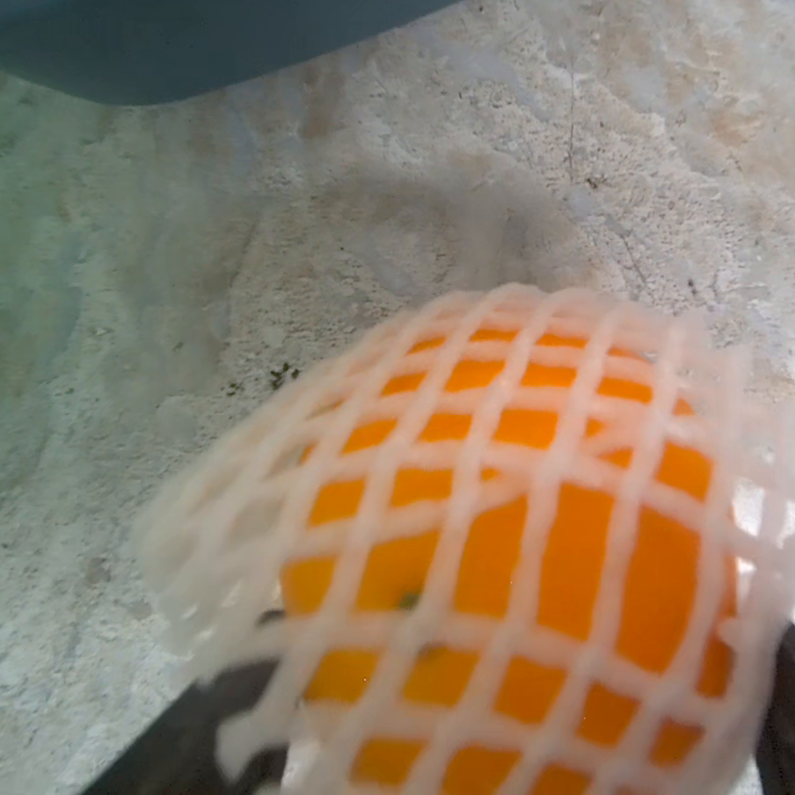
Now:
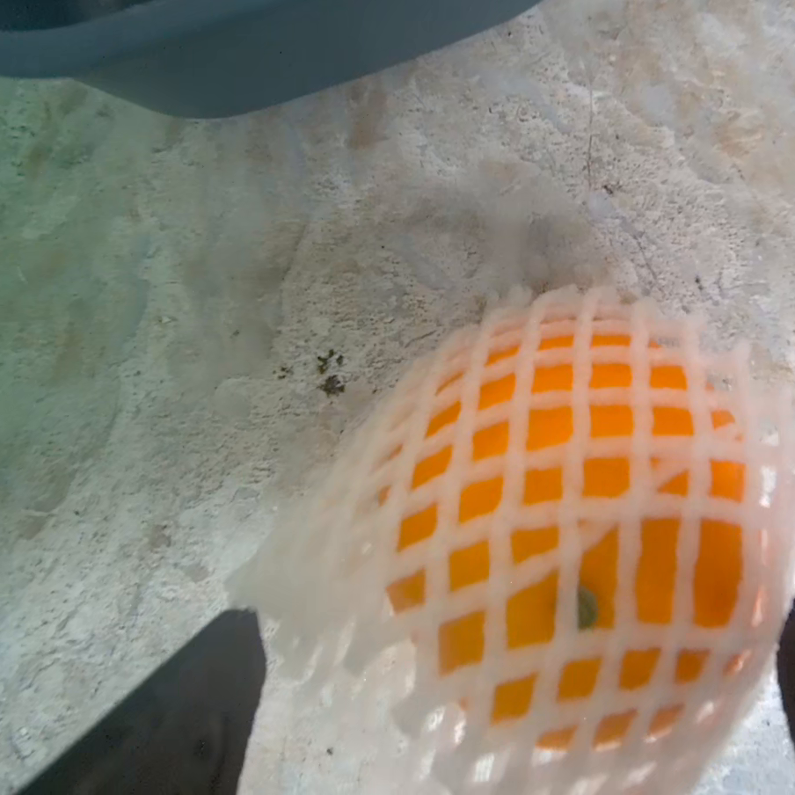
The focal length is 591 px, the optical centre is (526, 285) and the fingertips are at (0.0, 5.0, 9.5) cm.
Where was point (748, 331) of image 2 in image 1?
[746, 339]
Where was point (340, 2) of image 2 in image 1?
out of view
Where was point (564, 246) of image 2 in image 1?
[543, 247]
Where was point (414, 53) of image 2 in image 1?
[373, 30]
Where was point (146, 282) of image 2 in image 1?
[77, 290]
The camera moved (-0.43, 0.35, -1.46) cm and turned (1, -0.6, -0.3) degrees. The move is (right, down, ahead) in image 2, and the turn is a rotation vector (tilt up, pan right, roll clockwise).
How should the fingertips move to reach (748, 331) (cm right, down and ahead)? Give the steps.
Same point in image 1: (746, 339)
Lens distortion: small
Corrected for the turn = (746, 339) rotated by (-1, 0.6, 0.3) degrees = (753, 351)
Disparity in y = 351 - 331 = 20 px
Pixels from centre = 351 - 285 = 66 px
Depth = (focal length × move down - pixels from centre × move ahead) / disparity = (591 × 0.35 - 66 × (-1.46)) / 20 = (206.85 - (-96.36)) / 20 = 303.21 / 20 = 15.2 cm
Right of the camera = (x - centre x) × depth / focal length = (748 - 526) × 15.2 / 591 = 5.7 cm
Down from the camera = (y - centre y) × depth / focal length = (331 - 285) × 15.2 / 591 = 1.2 cm
Offset = (right, down, depth) - fingertips = (5.7, 1.2, 15.2) - (0.0, 5.0, 9.5) = (5.7, -3.8, 5.7) cm
If I closed now, would that point be between the fingertips? no
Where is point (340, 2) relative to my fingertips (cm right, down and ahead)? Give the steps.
Same point in image 1: out of view, so can't triangulate
Depth ≈ 10.4 cm
Right of the camera ≈ -3.3 cm
Down from the camera ≈ -4.7 cm
Offset = (right, down, depth) - fingertips = (-3.3, -4.7, 10.4) - (0.0, 5.0, 9.5) = (-3.3, -9.7, 0.9) cm
If I closed now, would that point be between the fingertips? no
